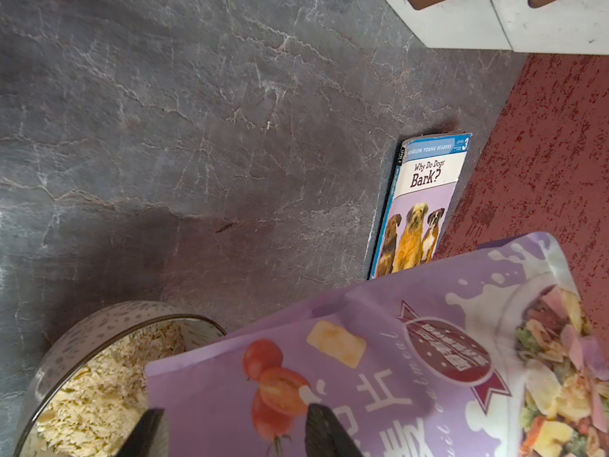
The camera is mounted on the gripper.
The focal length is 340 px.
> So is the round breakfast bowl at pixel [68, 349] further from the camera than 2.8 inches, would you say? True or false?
True
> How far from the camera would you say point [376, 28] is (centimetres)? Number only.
30.9
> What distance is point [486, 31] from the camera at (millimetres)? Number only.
323
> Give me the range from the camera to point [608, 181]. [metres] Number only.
0.636
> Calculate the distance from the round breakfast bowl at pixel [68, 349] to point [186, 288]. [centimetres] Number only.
10.3
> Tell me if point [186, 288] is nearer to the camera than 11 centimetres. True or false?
False
